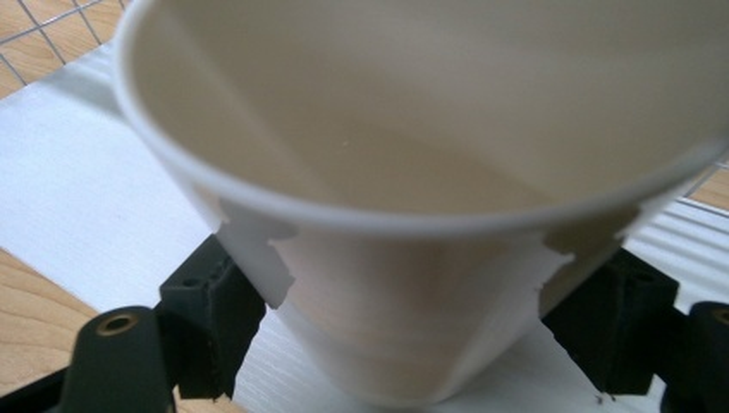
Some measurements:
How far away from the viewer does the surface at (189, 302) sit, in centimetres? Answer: About 6.6 cm.
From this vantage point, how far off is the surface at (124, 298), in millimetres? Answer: Roughly 133 mm.
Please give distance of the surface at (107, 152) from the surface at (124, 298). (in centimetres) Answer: I get 8.3 cm.
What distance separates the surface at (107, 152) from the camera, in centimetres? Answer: I'd say 17.8 cm.
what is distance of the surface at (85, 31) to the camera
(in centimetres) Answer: I'd estimate 27.1 cm.
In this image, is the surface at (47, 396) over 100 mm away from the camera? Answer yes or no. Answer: no
